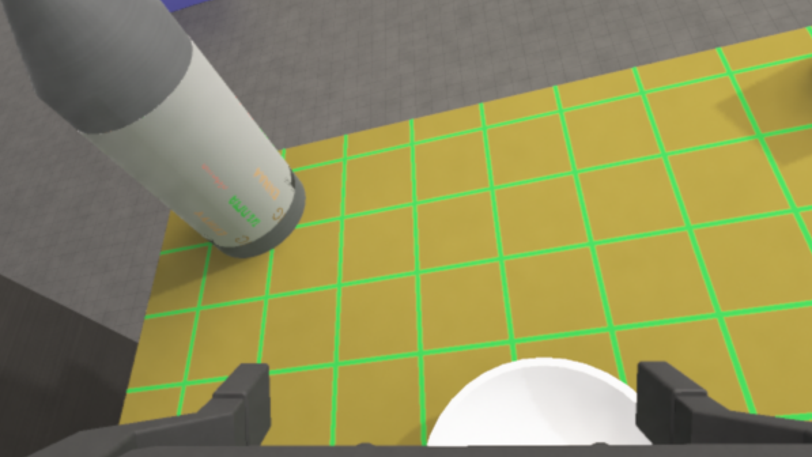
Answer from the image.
Depth to the bottle, please. In centimetres, please.
Answer:
23.9 cm
Relative to where the hand is now, is the bottle left or right?
Answer:
left
Tell me whether the point at (797,72) is left or right of the end effector.
Answer:
right
How far ahead of your fingertips is the point at (342,193), counting only the way the gripper faces (centimetres)?
Answer:
21.6 cm
With 40 cm more along my pointing direction, would I still be short of the point at (797,72)?
Answer:
no
If we only count the gripper's forward direction, how far is the point at (793,127) from the fingertips (centimetres)?
Answer:
15.3 cm
alignment move for the point at (342,193) (centimetres)?
Answer:
left by 5.4 cm, up by 4.5 cm
lateral offset of the point at (793,127) from the gripper fingers (centimetres)?
Answer:
right by 18.4 cm
